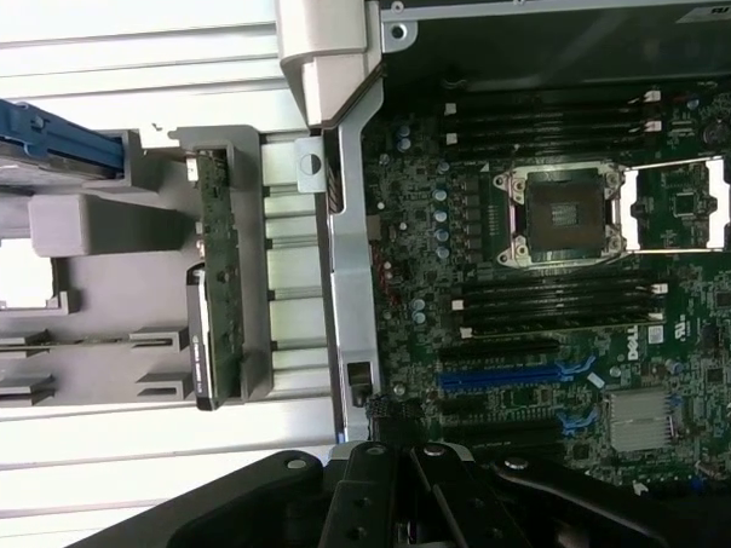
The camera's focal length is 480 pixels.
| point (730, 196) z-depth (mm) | 296 |
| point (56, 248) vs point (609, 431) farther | point (609, 431) |
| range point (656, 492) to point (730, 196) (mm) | 231 |
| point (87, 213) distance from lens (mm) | 220 |
